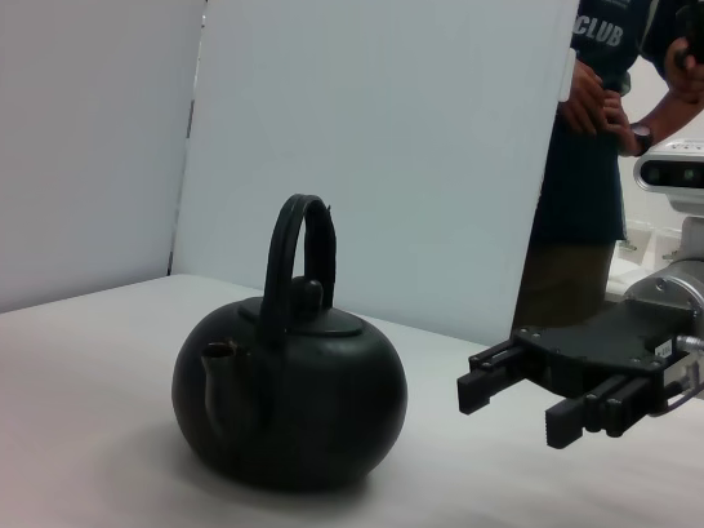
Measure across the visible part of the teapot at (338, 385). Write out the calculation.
True size ≈ 11.9 cm
Endpoints: (227, 305), (399, 430)
Size in pixels = √((399 − 227)² + (430 − 305)²) = 213 px
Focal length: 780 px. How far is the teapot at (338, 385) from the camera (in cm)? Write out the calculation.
Distance = focal length × true size / size in pixels = 780 × 11.9 / 213 = 43.6 cm
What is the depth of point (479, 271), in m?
0.832
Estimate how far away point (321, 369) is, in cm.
40.5
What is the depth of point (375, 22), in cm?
83.8
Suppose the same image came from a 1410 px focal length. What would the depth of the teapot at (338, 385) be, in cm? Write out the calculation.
Distance = focal length × true size / size in pixels = 1410 × 11.9 / 213 = 78.8 cm
